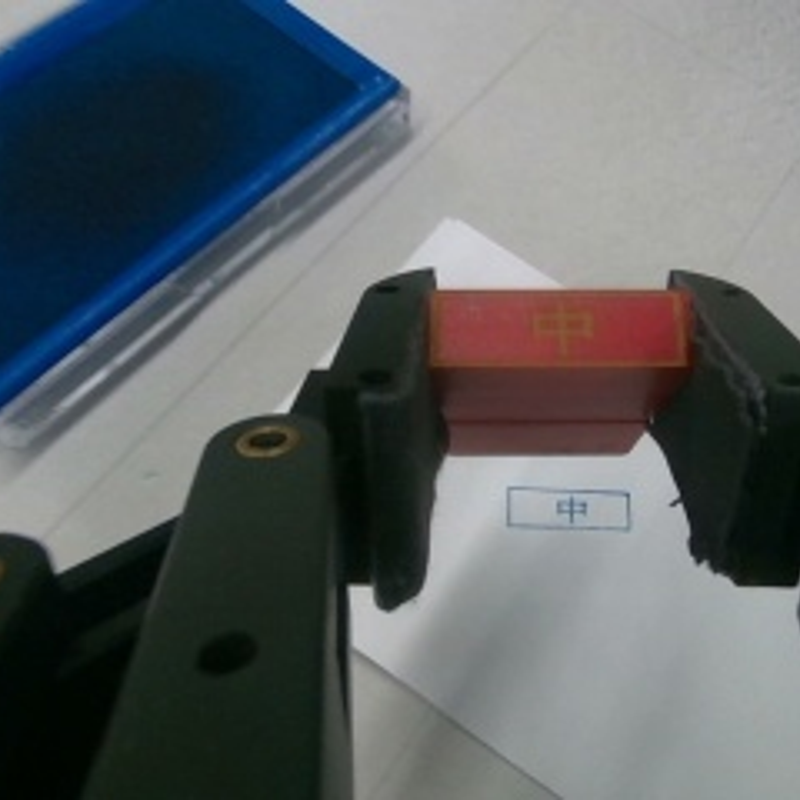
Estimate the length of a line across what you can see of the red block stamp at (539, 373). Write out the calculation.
Actual size ≈ 2.9 cm
Opposite edges: (438, 373), (685, 373)
Size in the image = 685 - 438 = 247 px
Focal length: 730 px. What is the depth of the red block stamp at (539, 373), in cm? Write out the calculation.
Depth = focal length · actual size / size in the image = 730 · 2.9 / 247 = 8.6 cm
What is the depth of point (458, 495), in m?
0.17
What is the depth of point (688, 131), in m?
0.23
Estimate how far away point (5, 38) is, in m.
0.21
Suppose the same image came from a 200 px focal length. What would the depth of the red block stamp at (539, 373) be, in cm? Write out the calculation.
Depth = focal length · actual size / size in the image = 200 · 2.9 / 247 = 2.3 cm
